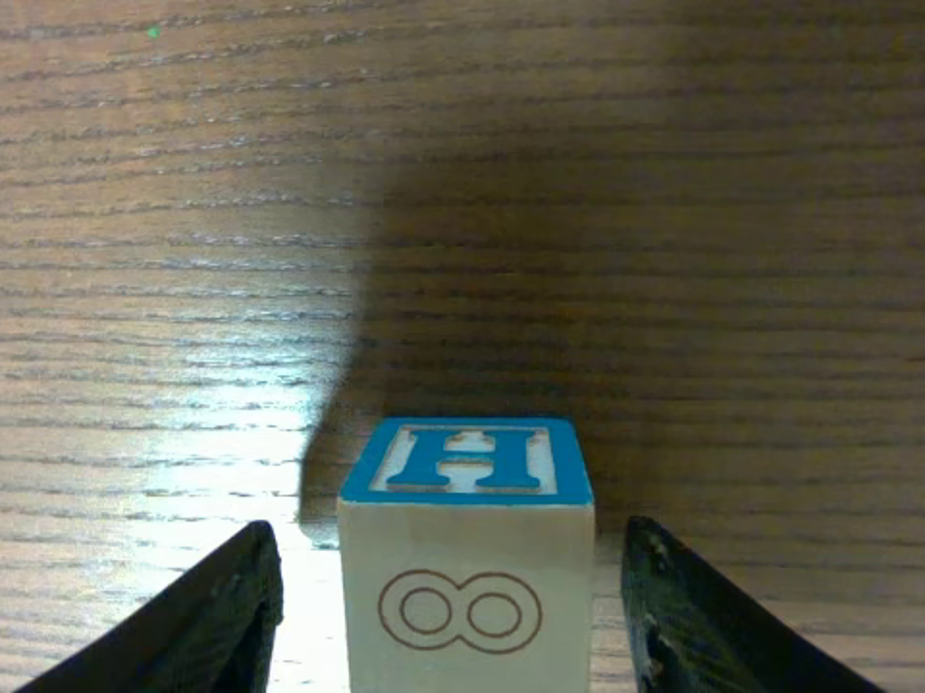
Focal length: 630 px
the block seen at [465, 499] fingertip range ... 29 mm
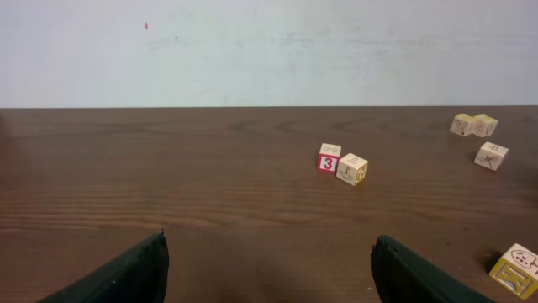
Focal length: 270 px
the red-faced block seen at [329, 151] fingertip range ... 318 mm
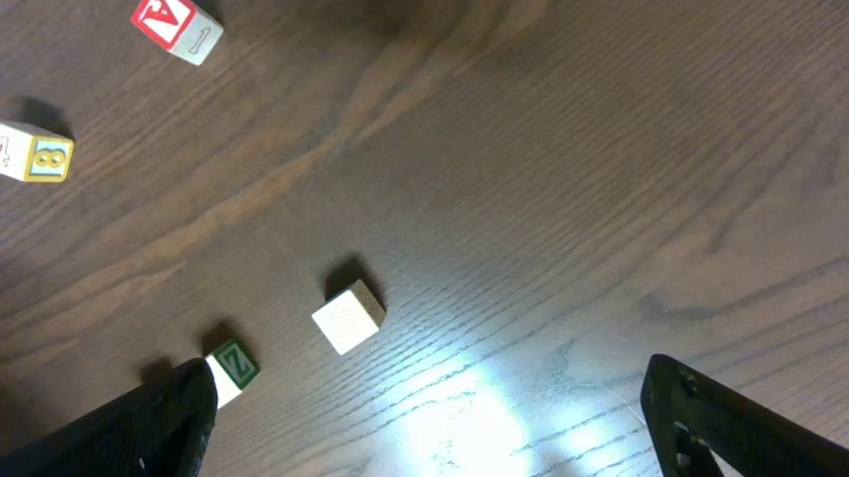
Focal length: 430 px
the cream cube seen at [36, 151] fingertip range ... 302 mm
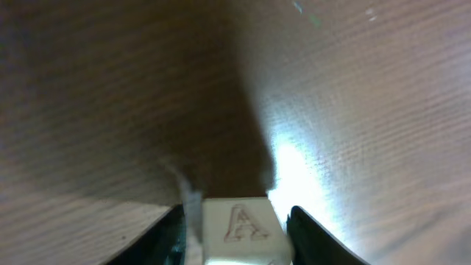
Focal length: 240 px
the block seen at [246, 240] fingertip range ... 15 mm
